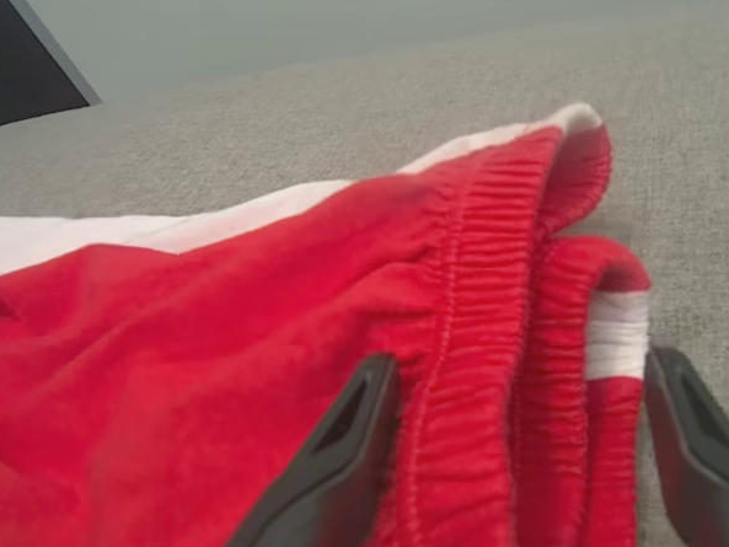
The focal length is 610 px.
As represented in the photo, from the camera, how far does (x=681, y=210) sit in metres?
0.147

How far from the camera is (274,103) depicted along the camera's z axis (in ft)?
1.059

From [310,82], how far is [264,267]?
0.683 ft

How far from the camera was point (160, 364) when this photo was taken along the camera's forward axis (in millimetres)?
148

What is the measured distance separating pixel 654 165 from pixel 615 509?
0.110 meters

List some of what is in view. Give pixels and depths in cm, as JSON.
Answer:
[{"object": "bunched elastic", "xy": [477, 291], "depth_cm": 10.6}]

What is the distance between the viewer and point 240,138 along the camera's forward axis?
0.301 metres

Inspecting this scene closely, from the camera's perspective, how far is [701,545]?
0.071 metres

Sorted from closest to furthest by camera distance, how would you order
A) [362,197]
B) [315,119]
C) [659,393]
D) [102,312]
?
[659,393], [362,197], [102,312], [315,119]

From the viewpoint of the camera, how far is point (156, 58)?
764mm

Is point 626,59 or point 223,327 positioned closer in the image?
point 223,327

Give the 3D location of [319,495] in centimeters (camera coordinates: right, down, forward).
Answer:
(-0.6, 2.9, 8.0)

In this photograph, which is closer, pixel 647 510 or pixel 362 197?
pixel 647 510

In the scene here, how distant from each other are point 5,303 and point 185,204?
8.1 centimetres

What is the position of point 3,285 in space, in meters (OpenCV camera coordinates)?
(-0.104, 0.005, 0.207)

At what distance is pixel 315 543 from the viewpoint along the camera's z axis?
0.075m

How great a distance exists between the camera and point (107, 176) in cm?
33.2

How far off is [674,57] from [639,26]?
4.1cm
